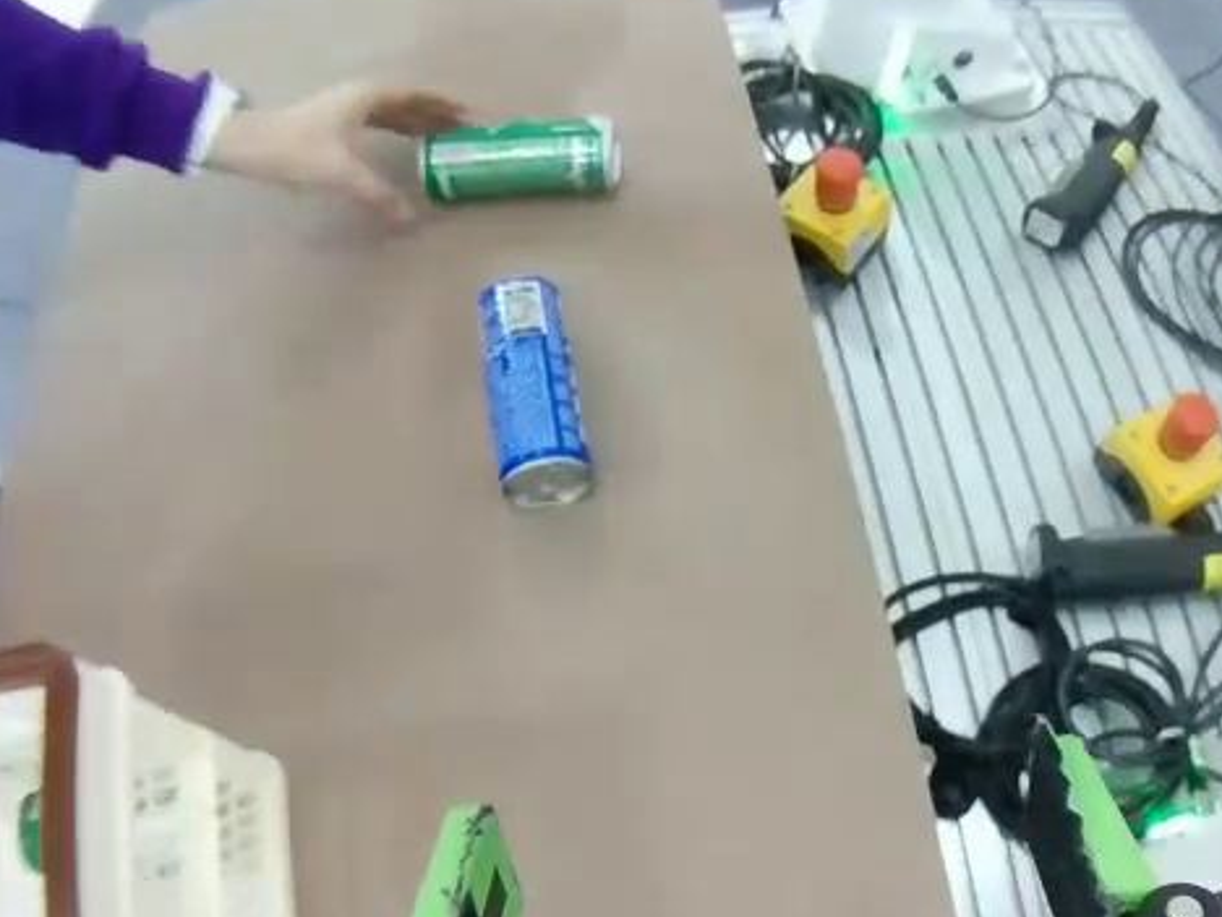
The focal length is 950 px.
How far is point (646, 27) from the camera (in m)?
0.70
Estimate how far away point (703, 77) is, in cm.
67.5
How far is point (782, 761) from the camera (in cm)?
48.2
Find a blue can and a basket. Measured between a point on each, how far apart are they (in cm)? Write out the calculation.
Blue can: pixel (541, 448), depth: about 49.6 cm
Basket: pixel (84, 858), depth: about 28.1 cm
Difference in the image plane: about 21.8 cm
Depth difference = 49.6 - 28.1 = 21.5 cm
Distance = sqrt(difference in the image plane^2 + depth difference^2) = sqrt(21.8^2 + 21.5^2) = 30.6 cm
